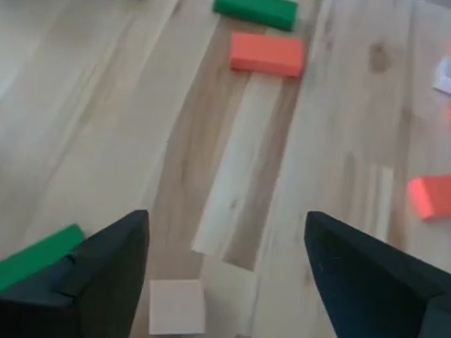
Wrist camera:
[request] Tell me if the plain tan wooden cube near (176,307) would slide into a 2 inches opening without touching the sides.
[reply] yes
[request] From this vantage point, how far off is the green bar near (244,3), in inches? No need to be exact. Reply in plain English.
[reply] 12 inches or so.
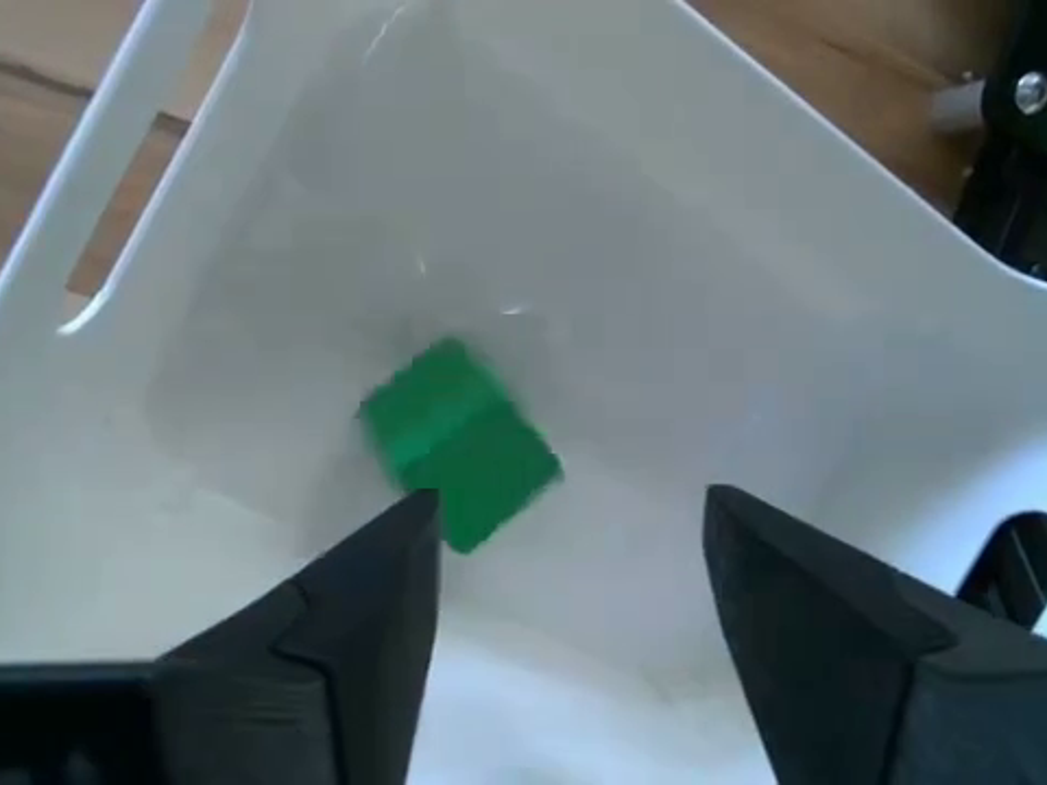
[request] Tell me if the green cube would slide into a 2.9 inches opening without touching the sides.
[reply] yes
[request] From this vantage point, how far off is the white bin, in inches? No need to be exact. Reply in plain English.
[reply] 7 inches or so.
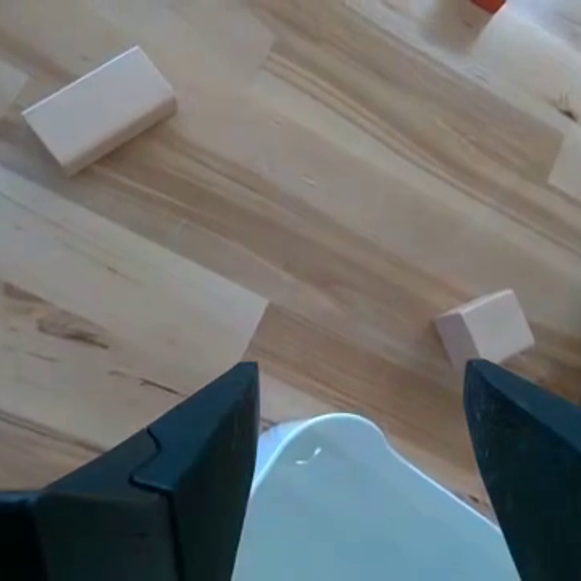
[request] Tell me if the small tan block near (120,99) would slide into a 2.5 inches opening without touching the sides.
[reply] yes
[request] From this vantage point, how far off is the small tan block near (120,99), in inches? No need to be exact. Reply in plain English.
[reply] 9 inches or so.
